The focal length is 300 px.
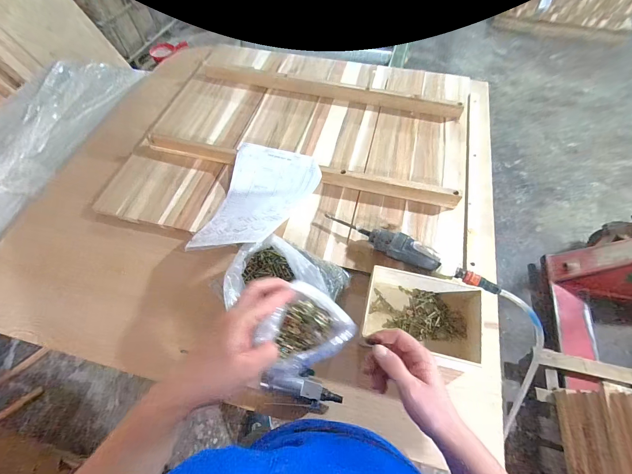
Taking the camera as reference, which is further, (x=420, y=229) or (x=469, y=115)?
(x=469, y=115)

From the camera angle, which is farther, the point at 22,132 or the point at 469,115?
the point at 22,132

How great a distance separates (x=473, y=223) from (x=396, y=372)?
1.414 ft

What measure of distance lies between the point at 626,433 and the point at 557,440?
231 millimetres

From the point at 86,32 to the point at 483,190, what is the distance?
78.39 inches

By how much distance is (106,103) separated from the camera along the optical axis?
1023mm

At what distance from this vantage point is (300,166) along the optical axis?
2.198ft

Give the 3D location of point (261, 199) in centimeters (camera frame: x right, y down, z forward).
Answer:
(-11.9, -8.2, 64.3)

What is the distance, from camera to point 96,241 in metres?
0.670

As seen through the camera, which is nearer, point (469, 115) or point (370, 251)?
point (370, 251)

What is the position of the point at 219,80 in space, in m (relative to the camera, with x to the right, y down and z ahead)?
(-0.296, -0.482, 0.909)

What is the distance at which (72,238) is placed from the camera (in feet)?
2.182

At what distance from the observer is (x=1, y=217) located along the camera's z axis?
31.14 inches

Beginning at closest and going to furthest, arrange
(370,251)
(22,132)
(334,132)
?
(370,251) → (334,132) → (22,132)

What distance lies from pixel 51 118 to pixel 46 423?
1.128m

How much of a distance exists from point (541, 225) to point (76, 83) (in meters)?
2.219

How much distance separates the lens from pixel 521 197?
1660 mm

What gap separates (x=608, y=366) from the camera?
3.649ft

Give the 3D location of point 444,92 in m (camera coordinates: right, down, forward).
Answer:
(0.370, -0.418, 0.853)

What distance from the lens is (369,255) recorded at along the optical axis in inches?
23.76

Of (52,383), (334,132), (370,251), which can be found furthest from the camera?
(52,383)

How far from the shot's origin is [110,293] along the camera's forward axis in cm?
62.4

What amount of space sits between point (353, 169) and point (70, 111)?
0.981 m
